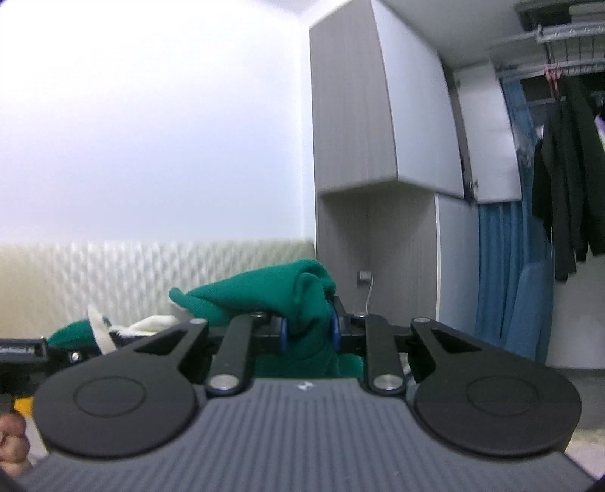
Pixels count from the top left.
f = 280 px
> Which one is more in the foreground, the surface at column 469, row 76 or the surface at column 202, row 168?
surface at column 202, row 168
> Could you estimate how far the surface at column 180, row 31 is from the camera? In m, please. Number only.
1.03
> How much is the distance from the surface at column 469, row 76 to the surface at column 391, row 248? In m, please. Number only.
1.74
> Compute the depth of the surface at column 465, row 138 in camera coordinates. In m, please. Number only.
1.91
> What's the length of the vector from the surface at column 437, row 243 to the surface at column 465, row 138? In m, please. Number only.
1.19
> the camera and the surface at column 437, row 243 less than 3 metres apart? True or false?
True
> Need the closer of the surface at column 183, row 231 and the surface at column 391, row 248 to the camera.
surface at column 183, row 231
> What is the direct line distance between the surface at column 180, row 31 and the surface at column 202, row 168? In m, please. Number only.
0.77
